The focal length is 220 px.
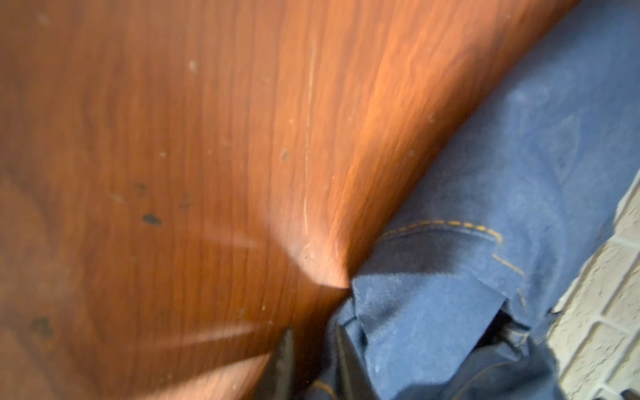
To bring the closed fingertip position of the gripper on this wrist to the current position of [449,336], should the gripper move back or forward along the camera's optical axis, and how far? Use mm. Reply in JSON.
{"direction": "forward", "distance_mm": 19}

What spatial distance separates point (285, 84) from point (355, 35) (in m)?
0.027

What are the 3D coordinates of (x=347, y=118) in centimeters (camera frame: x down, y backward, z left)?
(-2.8, -7.5, -1.1)

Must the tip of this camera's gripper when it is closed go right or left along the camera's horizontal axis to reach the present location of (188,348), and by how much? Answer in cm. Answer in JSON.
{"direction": "left", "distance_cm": 4.1}

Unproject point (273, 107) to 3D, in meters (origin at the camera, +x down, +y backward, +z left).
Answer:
(-0.026, -0.062, 0.011)

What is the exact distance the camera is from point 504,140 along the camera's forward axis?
0.086m

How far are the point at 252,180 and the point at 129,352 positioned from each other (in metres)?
0.058

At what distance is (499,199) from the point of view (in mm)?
84

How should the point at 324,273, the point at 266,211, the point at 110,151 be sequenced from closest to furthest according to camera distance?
the point at 110,151 < the point at 266,211 < the point at 324,273

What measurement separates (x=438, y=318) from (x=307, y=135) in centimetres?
9.6

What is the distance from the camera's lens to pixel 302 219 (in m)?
0.079

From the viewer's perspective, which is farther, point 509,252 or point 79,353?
point 509,252

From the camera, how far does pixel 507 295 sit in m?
0.101

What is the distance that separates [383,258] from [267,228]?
5.1 centimetres

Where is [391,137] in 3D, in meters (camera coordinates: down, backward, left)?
(-0.026, -0.086, -0.030)

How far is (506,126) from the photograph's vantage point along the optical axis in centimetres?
8.6

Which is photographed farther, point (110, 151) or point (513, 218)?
point (513, 218)

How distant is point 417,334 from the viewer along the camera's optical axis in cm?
10.2

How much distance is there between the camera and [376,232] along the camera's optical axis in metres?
0.102

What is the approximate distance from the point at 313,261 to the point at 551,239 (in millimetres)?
113

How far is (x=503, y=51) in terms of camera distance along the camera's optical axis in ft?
0.324

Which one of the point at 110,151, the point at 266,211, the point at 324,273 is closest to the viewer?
the point at 110,151

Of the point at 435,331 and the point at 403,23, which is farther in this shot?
the point at 435,331

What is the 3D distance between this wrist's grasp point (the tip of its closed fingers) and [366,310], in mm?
25

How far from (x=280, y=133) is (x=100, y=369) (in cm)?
8.0

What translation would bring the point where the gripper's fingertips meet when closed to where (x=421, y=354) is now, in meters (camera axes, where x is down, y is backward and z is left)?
(0.017, -0.017, -0.054)

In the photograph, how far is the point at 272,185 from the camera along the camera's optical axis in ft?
0.229
